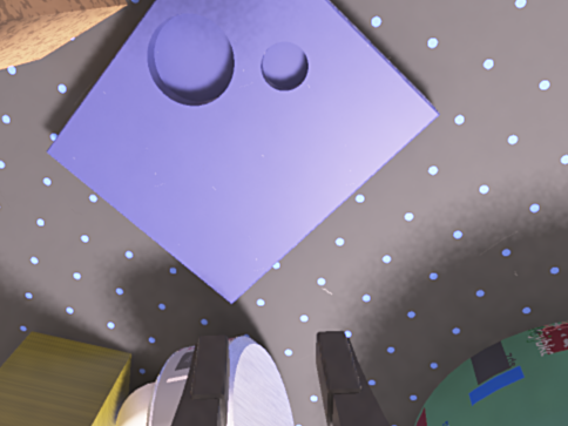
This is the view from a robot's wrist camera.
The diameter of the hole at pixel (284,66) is 16 mm.
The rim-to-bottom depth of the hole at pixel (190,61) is 8 mm.
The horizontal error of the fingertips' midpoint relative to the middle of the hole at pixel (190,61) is 59 mm.
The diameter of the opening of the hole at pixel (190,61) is 31 mm.
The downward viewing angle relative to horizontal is 66°.
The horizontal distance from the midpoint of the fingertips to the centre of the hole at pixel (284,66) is 43 mm.
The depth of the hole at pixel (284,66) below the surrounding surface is 6 mm.
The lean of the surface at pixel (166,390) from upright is 15°.
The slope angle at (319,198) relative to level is 0°.
